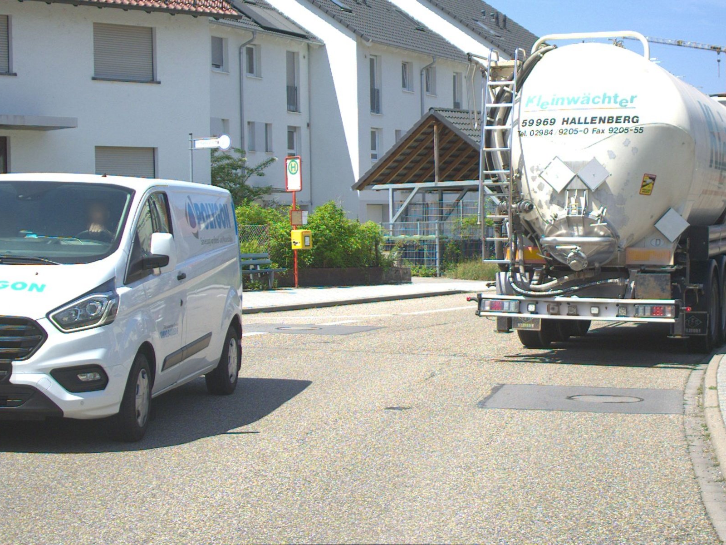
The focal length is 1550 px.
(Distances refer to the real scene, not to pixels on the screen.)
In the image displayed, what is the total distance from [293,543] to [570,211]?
10353 mm

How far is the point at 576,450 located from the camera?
11106mm

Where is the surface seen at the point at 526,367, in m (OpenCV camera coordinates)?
(1.87, 1.07, 17.83)

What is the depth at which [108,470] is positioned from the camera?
9.88m

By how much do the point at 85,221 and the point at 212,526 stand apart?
523cm

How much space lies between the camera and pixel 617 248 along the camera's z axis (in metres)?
17.7

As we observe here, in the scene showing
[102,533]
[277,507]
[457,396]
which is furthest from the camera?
[457,396]

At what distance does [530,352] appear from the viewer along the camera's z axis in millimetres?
19782

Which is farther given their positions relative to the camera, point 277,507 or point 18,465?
point 18,465

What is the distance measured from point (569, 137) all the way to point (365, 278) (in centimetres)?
1961

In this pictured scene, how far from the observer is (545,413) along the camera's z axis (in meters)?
13.4

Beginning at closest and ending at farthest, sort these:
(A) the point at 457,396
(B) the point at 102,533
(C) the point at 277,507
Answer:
(B) the point at 102,533, (C) the point at 277,507, (A) the point at 457,396

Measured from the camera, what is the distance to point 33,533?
793 centimetres

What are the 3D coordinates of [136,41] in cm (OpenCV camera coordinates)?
(-521, -526, 3563)

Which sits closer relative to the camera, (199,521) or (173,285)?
(199,521)

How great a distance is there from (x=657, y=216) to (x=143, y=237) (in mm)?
7956

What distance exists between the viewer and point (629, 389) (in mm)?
15584

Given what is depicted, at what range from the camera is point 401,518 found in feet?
27.8

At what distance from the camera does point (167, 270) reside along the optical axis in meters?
11.7

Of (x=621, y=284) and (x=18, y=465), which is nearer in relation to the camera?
(x=18, y=465)

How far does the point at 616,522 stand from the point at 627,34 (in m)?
10.5

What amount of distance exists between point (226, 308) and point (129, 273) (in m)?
2.41

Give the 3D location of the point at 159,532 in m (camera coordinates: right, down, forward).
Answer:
(-1.04, 1.33, 7.99)
